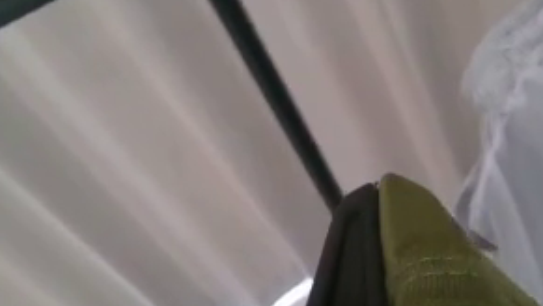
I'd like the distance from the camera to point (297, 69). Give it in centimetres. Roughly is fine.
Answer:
About 123 centimetres.
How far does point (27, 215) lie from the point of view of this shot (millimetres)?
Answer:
About 1348 millimetres.
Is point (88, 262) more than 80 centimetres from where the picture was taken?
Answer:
Yes.
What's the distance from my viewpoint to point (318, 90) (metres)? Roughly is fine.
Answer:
About 1.26 metres.
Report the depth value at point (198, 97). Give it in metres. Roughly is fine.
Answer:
About 1.24 metres.
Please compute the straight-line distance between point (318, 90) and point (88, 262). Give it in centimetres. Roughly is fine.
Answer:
About 67 centimetres.
